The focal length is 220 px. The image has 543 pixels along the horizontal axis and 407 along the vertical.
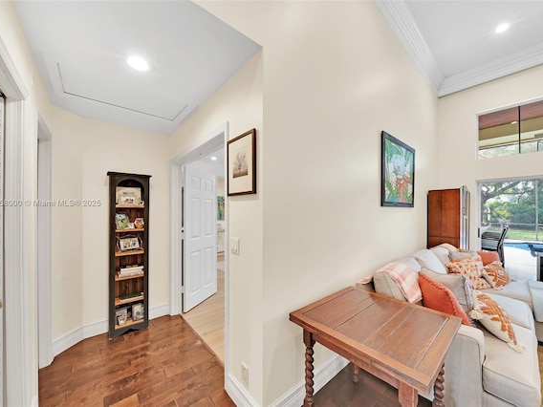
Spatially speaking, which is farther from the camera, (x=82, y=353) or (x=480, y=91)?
(x=480, y=91)

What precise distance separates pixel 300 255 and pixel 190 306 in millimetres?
2240

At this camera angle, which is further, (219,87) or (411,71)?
(411,71)

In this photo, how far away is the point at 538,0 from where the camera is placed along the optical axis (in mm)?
2292

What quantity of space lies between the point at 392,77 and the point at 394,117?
0.46 metres

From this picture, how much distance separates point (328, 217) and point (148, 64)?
5.68ft

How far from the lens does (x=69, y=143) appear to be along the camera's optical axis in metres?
2.36

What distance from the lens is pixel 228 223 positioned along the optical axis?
1691 millimetres

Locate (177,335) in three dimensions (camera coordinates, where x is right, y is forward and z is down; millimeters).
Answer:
(-1006, 2465, 1437)

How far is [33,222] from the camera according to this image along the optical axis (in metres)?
1.58

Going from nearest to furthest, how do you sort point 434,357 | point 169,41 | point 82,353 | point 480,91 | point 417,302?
point 434,357, point 169,41, point 417,302, point 82,353, point 480,91

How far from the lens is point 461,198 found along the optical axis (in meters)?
3.16

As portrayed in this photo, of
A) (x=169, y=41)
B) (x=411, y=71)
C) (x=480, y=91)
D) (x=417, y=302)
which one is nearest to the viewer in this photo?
(x=169, y=41)

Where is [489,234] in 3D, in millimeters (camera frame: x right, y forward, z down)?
(3824, 3626, 543)

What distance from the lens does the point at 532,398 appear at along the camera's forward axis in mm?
1117

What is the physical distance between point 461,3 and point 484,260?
319 centimetres

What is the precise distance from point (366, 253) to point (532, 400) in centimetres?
127

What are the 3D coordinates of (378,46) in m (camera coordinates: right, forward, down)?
(1.15, 2.29, -1.67)

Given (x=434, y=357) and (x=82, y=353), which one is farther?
(x=82, y=353)

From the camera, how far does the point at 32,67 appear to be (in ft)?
5.04

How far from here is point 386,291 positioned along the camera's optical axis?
1692 mm

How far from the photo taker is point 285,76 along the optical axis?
4.85 feet

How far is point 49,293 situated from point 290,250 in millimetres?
2223
